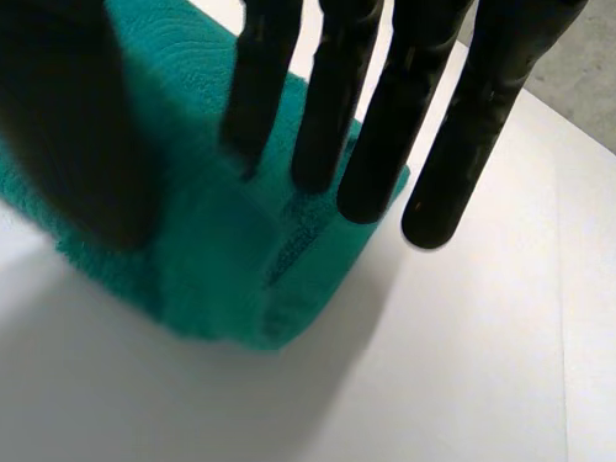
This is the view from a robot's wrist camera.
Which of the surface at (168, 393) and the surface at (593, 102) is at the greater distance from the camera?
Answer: surface at (593, 102)
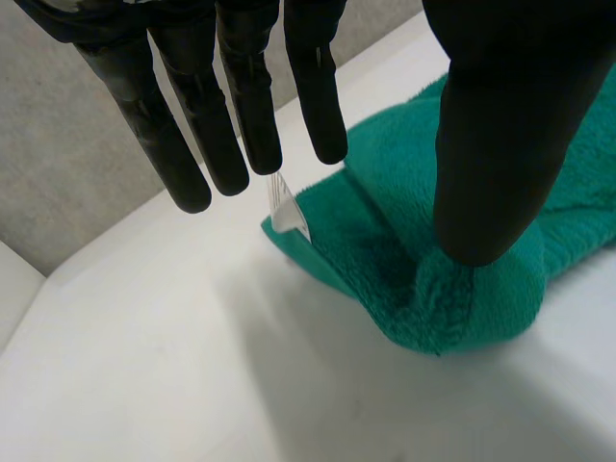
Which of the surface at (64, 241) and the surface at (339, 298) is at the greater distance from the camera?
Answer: surface at (64, 241)
